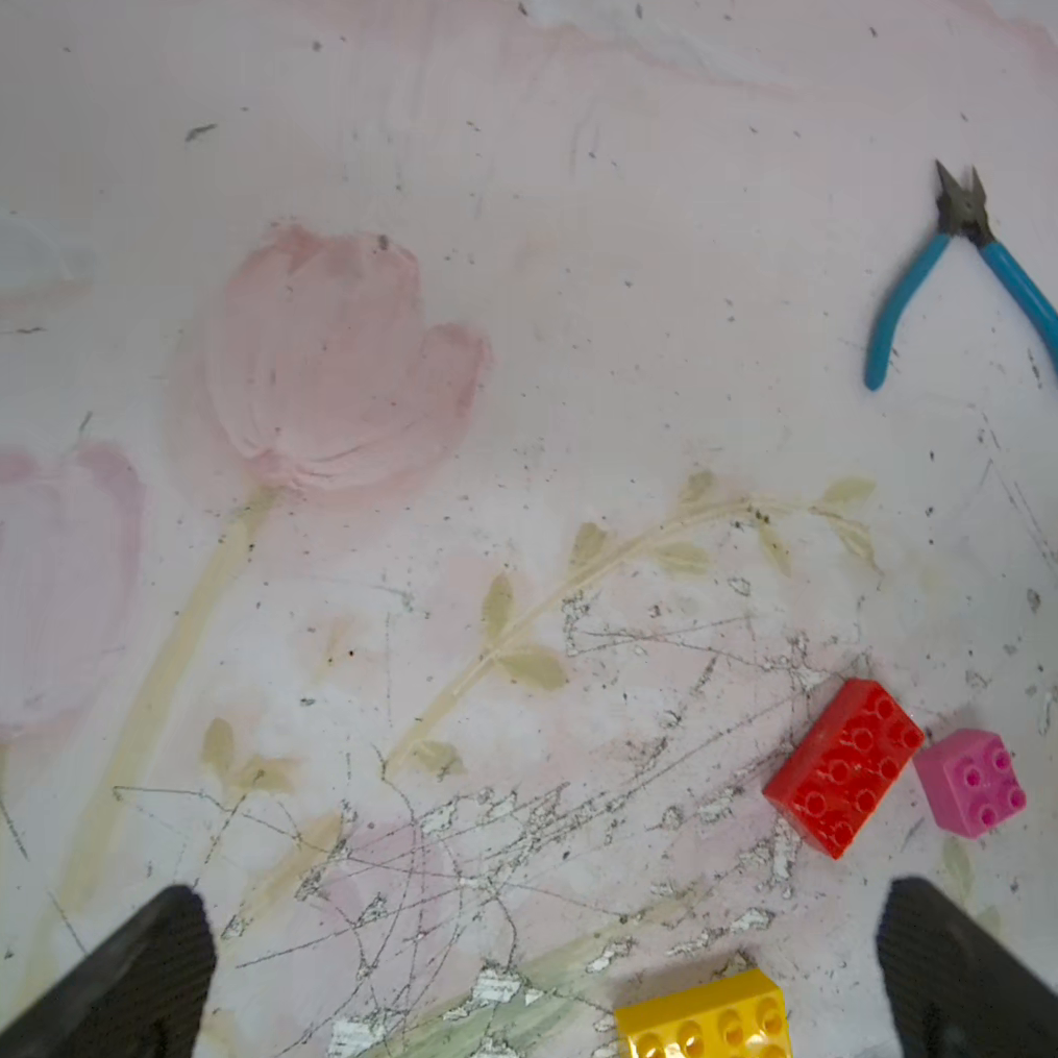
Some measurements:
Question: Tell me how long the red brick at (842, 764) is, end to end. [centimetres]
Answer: 6.4 centimetres

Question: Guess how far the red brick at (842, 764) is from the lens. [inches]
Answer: 11.2 inches

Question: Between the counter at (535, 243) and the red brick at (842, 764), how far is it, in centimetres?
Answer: 24.3 centimetres

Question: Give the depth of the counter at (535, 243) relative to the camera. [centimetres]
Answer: 30.9 centimetres

